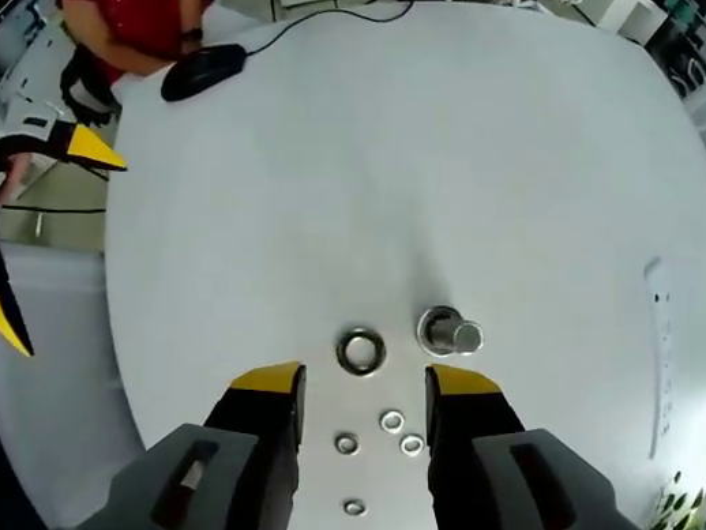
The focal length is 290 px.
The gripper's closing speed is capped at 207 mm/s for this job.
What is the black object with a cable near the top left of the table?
A computer mouse
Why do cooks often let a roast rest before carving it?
Resting helps the meat hold on to its juices when it is sliced.
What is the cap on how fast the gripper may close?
207 mm/s
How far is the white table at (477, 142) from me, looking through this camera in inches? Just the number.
9.4
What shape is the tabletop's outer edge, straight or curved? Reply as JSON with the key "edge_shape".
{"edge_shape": "curved"}
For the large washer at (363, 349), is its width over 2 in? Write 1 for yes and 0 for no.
0
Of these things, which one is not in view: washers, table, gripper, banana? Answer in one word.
Banana
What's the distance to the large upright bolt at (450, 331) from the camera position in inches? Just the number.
5.8
